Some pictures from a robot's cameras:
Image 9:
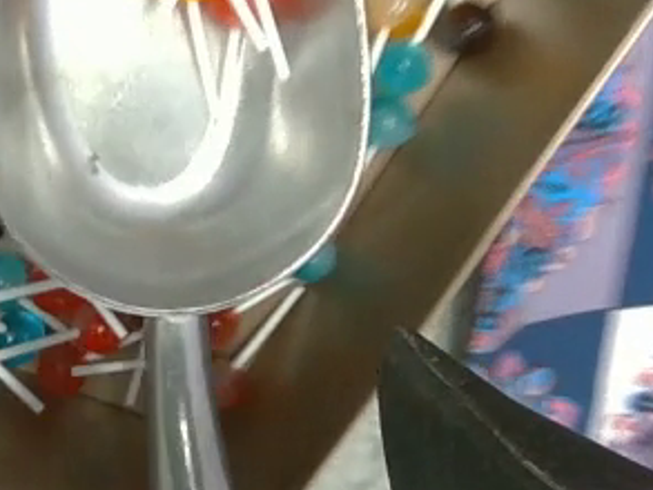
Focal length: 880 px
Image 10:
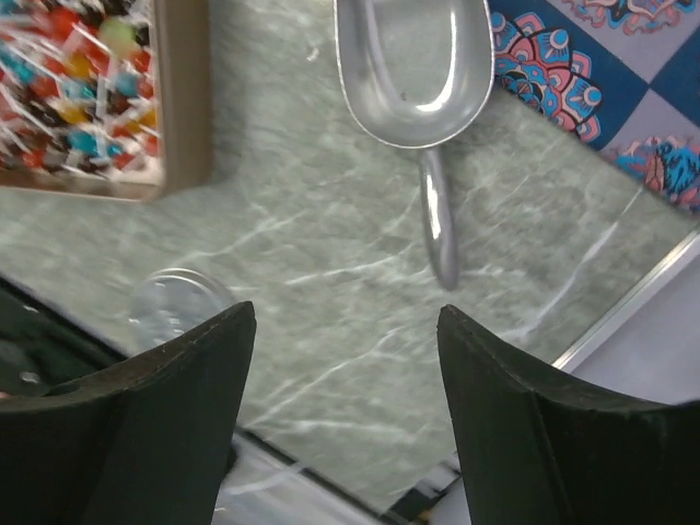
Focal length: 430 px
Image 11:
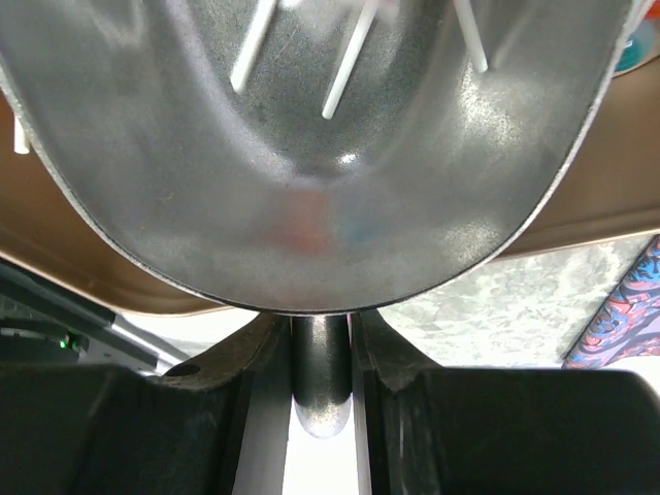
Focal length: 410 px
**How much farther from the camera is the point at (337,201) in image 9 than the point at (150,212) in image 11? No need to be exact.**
114 mm

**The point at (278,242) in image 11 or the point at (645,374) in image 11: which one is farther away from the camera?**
the point at (645,374) in image 11

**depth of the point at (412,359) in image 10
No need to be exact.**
329 mm

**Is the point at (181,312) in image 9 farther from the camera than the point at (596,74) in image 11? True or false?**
true

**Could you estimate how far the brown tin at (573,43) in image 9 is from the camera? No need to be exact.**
193 mm

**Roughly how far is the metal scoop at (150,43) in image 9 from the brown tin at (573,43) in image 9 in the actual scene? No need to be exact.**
92 mm

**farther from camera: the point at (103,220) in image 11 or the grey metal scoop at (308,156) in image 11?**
the grey metal scoop at (308,156) in image 11

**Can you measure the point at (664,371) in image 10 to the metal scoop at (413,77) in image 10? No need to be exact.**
277 mm

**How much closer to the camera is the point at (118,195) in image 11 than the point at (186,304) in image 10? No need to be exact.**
250 mm

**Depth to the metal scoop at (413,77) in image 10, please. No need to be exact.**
261 mm

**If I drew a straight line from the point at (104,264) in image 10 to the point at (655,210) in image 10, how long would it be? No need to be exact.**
395 mm

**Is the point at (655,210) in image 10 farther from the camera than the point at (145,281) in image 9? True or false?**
true

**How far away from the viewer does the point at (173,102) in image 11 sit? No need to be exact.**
90 mm

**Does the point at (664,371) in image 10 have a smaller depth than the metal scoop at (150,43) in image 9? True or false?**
false

